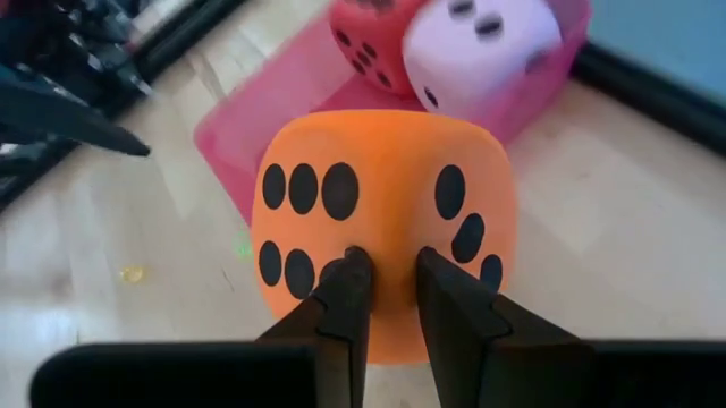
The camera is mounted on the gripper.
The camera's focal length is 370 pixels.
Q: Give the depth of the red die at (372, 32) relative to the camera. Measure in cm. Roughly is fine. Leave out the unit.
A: 26
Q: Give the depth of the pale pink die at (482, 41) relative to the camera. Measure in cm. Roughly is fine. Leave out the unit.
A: 21
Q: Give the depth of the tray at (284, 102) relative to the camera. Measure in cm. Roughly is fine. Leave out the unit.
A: 38
